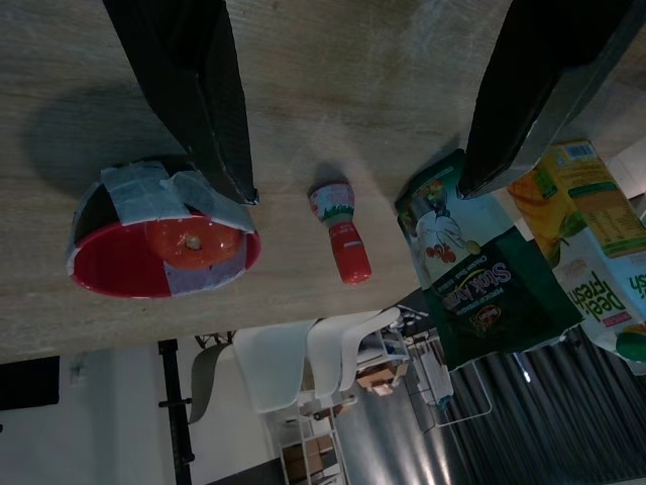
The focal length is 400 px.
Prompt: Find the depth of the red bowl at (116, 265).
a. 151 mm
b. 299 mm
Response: b.

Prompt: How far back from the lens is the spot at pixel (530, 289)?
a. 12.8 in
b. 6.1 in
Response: a.

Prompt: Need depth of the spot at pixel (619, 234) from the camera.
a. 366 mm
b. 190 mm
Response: a.

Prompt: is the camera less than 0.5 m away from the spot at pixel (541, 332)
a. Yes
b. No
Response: a.

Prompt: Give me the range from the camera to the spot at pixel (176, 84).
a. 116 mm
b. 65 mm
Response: b.

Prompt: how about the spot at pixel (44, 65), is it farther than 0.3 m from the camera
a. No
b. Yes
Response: a.

